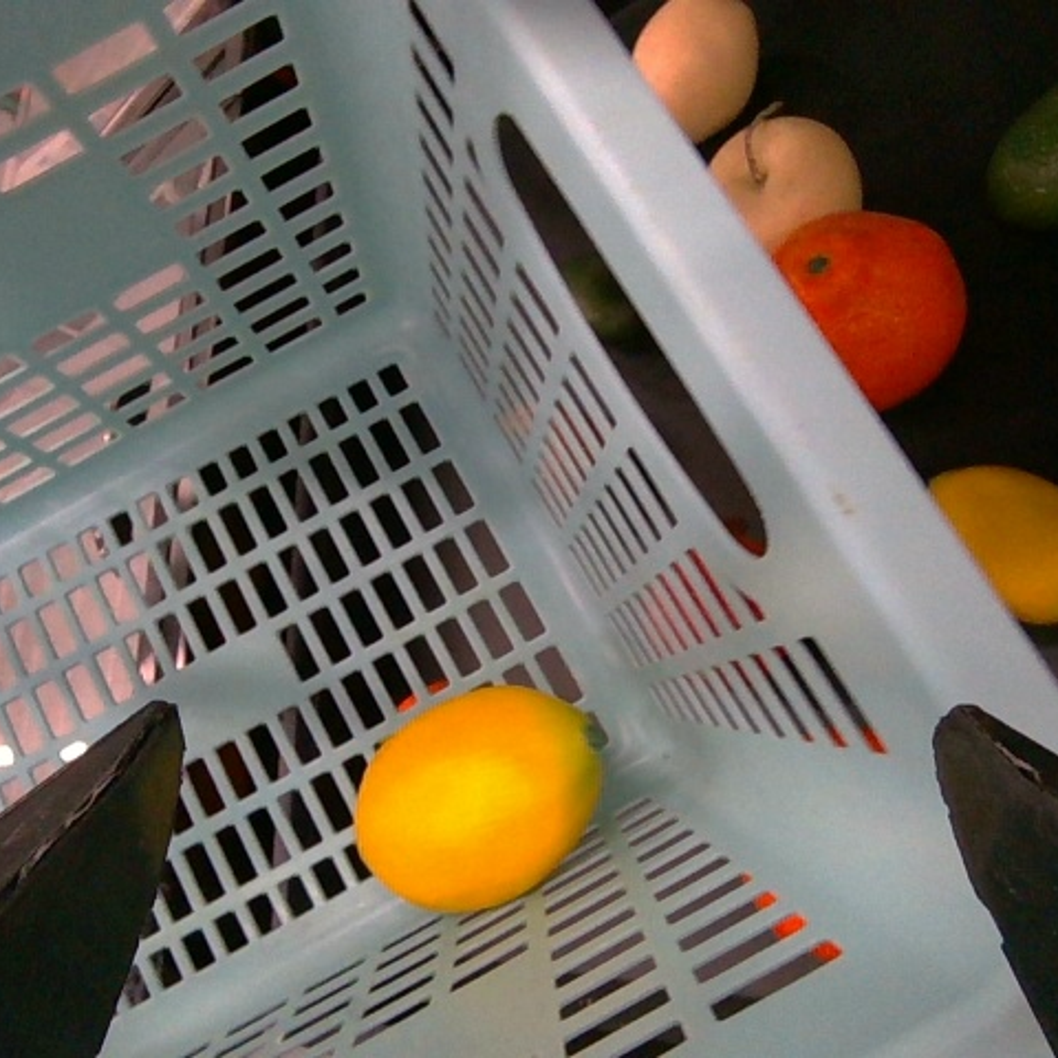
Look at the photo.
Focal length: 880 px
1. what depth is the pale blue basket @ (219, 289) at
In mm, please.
Its depth is about 294 millimeters.
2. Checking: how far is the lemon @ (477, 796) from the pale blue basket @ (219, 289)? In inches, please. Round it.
My estimate is 7 inches.
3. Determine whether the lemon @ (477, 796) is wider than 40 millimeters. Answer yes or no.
yes
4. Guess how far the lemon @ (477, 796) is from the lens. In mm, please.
268 millimeters or so.
